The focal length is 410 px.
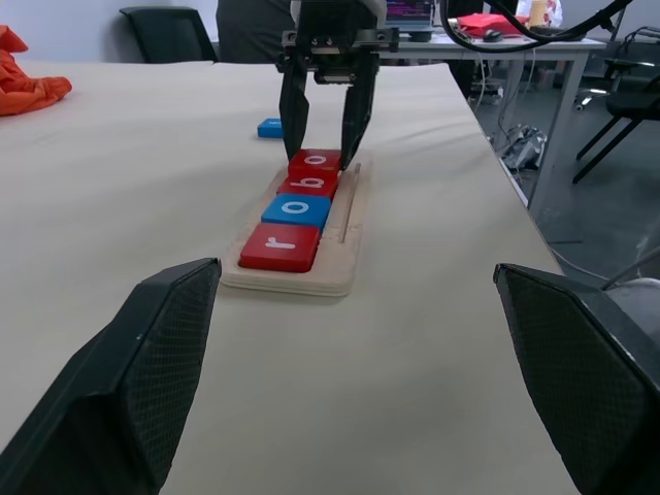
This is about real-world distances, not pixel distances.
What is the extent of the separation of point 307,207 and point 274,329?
3.08 inches

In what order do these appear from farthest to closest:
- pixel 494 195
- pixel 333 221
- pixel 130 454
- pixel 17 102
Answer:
pixel 17 102
pixel 494 195
pixel 333 221
pixel 130 454

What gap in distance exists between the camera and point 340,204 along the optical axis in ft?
0.727

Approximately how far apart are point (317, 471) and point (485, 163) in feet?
0.834

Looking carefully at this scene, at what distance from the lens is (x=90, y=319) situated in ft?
0.504

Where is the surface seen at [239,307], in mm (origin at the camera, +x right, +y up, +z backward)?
(-36, -23, -162)

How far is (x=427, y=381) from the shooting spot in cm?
12.8

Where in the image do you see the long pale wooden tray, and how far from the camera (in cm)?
(345, 242), 18.8 cm

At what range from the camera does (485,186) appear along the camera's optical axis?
26.1 centimetres

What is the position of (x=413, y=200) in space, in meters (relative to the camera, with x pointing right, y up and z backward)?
(0.050, 0.029, -0.242)

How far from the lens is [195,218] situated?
0.225 m

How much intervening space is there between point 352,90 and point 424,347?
0.584 feet

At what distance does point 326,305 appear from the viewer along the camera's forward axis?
0.163 m

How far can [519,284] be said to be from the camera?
0.091m

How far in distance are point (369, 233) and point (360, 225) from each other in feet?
0.035

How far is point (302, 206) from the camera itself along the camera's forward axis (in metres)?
0.211

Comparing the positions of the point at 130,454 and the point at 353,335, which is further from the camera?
the point at 353,335

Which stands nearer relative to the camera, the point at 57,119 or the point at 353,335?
the point at 353,335
